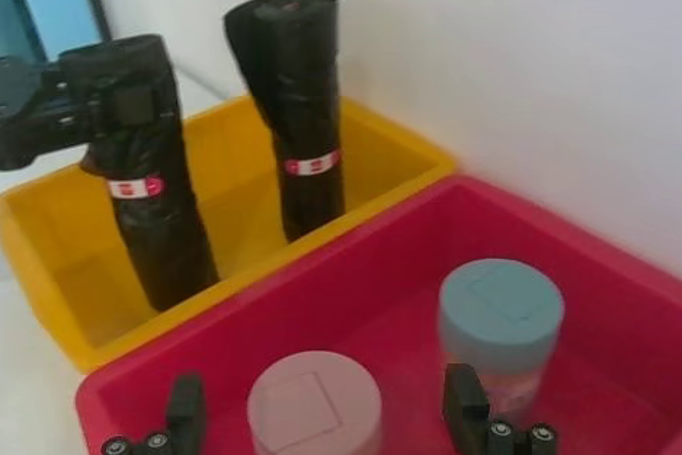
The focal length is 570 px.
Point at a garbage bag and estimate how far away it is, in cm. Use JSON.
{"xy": [149, 199], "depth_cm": 30.2}
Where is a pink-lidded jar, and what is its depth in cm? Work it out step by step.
Position in the image: (314, 445)
Endpoints: (251, 430), (382, 423)
Size in the image = sqrt((382 - 251)**2 + (430 - 423)**2) = 131 px
Actual size ~ 4.6 cm
Depth = focal length * actual size / size in the image = 570 * 4.6 / 131 = 20.0 cm
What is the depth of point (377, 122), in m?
0.376
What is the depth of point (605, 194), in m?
0.274
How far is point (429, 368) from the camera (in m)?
0.306
